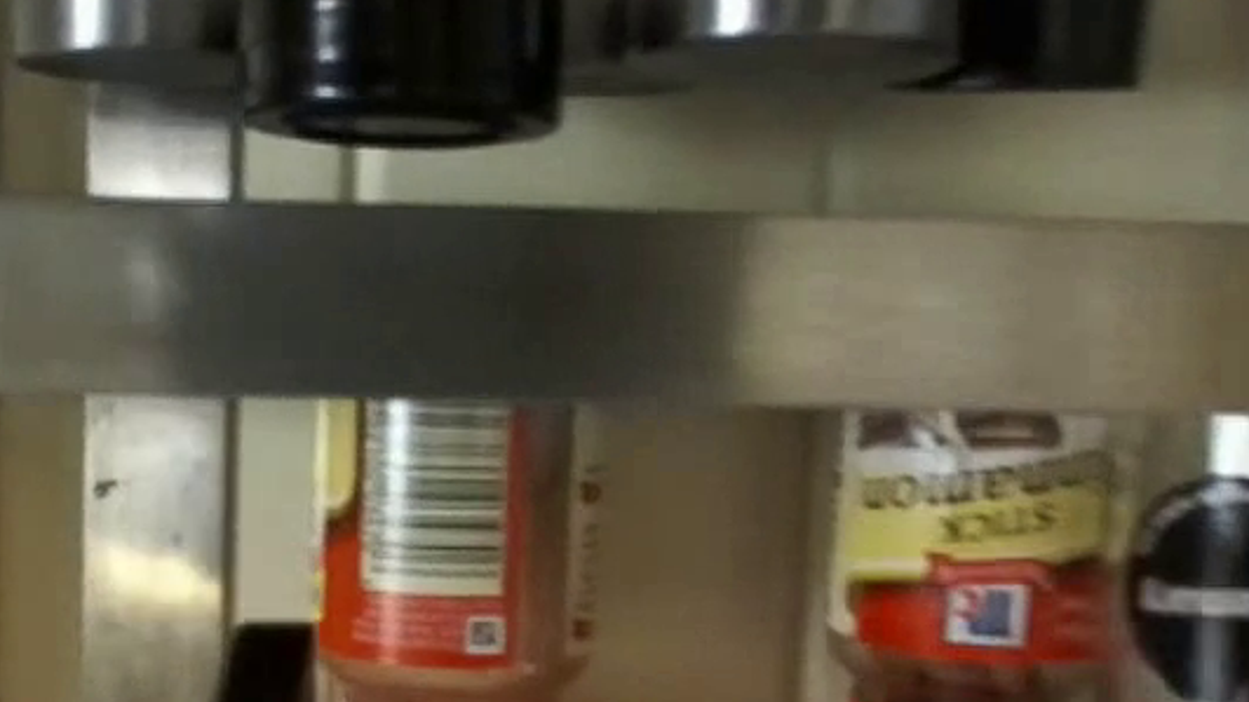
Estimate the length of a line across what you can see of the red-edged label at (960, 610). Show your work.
Physical size ~ 3.4 cm
Opposite edges: (855, 605), (1101, 617)
Apparent size = sqrt((1101 - 855)**2 + (617 - 605)**2) = 246 px
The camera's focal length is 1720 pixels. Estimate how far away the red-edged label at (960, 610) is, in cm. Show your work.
Depth = focal length * physical size / apparent size = 1720 * 3.4 / 246 = 23.8 cm
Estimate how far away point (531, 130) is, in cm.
22.8
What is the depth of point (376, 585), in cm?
24.6
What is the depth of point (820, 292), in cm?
21.4
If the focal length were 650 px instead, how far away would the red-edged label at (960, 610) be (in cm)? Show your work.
Depth = focal length * physical size / apparent size = 650 * 3.4 / 246 = 9.0 cm
